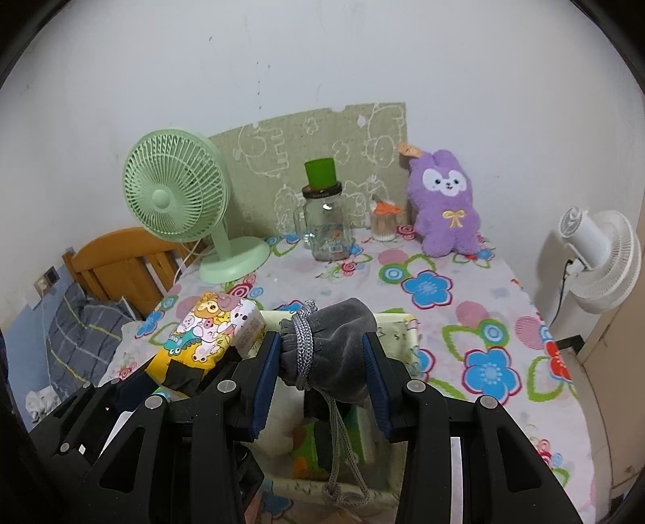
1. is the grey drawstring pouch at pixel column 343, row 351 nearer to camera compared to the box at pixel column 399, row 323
Yes
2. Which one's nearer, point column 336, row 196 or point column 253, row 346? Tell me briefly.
Point column 253, row 346, it seems.
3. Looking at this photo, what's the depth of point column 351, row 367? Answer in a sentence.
Point column 351, row 367 sits about 0.112m away.
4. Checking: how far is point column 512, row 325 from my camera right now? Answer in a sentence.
It's 0.265m away.
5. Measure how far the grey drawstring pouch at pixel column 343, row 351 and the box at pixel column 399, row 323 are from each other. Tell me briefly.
Roughly 0.105m.
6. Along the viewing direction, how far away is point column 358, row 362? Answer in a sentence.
It's 0.113m away.
